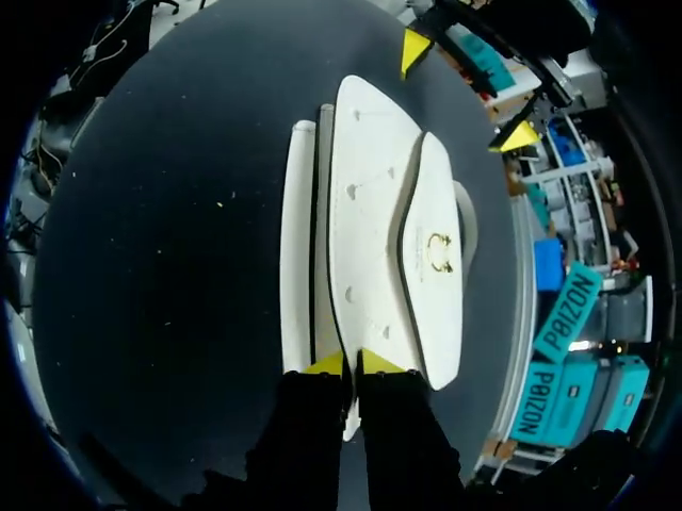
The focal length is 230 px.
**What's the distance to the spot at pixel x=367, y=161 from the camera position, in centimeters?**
10.3 centimeters

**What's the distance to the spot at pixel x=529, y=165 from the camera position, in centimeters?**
192.8 centimeters

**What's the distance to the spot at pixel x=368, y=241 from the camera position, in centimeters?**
10.3 centimeters

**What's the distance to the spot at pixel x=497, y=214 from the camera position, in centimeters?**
36.0 centimeters

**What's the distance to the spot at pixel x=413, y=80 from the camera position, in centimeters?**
25.2 centimeters

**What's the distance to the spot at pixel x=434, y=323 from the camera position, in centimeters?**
12.9 centimeters

